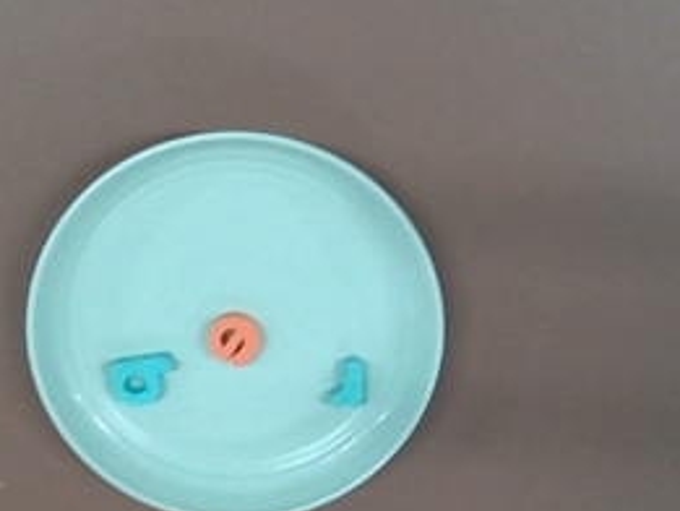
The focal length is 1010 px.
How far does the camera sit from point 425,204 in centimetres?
49.3

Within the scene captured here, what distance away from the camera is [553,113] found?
486mm

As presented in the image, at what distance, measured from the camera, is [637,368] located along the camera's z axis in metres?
0.524

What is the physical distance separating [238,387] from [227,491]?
0.185 feet

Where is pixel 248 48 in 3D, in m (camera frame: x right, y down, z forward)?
(-0.042, -0.092, 0.468)

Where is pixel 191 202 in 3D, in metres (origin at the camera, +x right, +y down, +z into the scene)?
(-0.070, -0.024, 0.479)

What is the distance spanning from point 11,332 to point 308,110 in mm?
183

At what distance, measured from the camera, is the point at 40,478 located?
51.9 centimetres

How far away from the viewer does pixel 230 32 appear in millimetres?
465

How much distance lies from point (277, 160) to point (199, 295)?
0.253 ft

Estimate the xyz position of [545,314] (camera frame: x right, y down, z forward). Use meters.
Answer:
(0.102, 0.030, 0.513)

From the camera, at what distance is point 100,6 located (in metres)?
0.458

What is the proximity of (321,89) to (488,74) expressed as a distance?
7.6 centimetres

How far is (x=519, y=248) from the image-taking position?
1.648ft

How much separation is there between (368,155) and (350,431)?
0.139 m

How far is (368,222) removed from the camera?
18.97 inches

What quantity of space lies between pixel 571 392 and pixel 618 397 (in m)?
0.025

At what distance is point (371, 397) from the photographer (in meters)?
0.508
